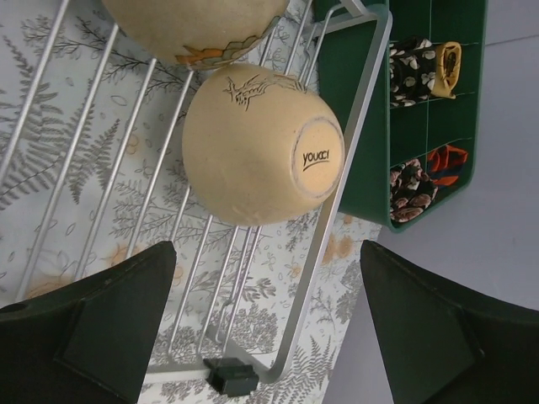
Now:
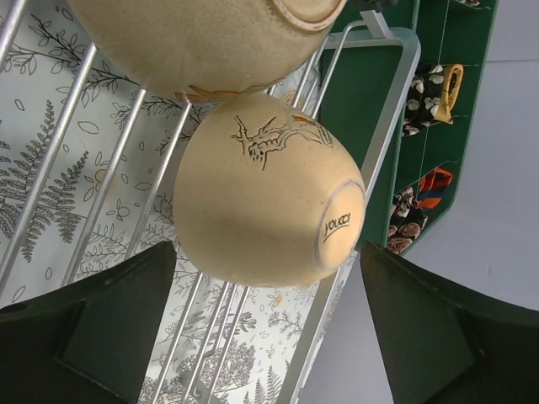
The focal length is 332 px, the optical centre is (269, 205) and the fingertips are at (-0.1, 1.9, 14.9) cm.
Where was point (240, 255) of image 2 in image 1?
[235, 183]
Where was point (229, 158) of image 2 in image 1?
[221, 106]
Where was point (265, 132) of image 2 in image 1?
[249, 84]
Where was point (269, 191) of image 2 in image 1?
[252, 125]
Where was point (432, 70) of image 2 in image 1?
[419, 44]
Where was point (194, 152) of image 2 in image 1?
[195, 107]
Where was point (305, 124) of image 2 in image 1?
[283, 79]
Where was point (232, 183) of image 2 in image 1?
[223, 124]
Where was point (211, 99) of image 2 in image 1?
[204, 61]
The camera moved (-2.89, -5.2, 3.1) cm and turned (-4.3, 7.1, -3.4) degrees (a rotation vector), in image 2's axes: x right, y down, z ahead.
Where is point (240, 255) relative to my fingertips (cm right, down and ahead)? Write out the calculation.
Same point in image 1: (235, 183)
Lens distortion: small
Without the rotation = (235, 183) rotated by (4.3, -7.1, 3.4) degrees = (194, 154)
Disparity in y = 154 - 255 = -101 px
Pixels from centre = 154 - 205 = -51 px
Depth = (focal length * move down - pixels from centre * move ahead) / disparity = (332 * (-5.2) - (-51) * 3.1) / (-101) = (-1726.4 - (-158.1)) / (-101) = -1568.3 / (-101) = 15.5 cm
Right of the camera = (x - centre x) * depth / focal length = (240 - 269) * 15.5 / 332 = -1.4 cm
Down from the camera = (y - centre y) * depth / focal length = (255 - 205) * 15.5 / 332 = 2.3 cm
Offset = (right, down, depth) - fingertips = (-1.4, 2.3, 15.5) - (-0.1, 1.9, 14.9) = (-1.3, 0.4, 0.6) cm
Between the fingers? yes
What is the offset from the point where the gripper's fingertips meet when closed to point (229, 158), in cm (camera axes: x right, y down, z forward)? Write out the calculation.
Same point in image 1: (221, 106)
Lens distortion: small
Without the rotation = (221, 106) rotated by (4.3, -7.1, 3.4) degrees = (183, 71)
Disparity in y = 71 - 158 = -87 px
Pixels from centre = 71 - 205 = -134 px
Depth = (focal length * move down - pixels from centre * move ahead) / disparity = (332 * (-5.2) - (-134) * 3.1) / (-87) = (-1726.4 - (-415.4)) / (-87) = -1311 / (-87) = 15.1 cm
Right of the camera = (x - centre x) * depth / focal length = (229 - 269) * 15.1 / 332 = -1.8 cm
Down from the camera = (y - centre y) * depth / focal length = (158 - 205) * 15.1 / 332 = -2.1 cm
Offset = (right, down, depth) - fingertips = (-1.8, -2.1, 15.1) - (-0.1, 1.9, 14.9) = (-1.7, -4.0, 0.2) cm
Between the fingers? no
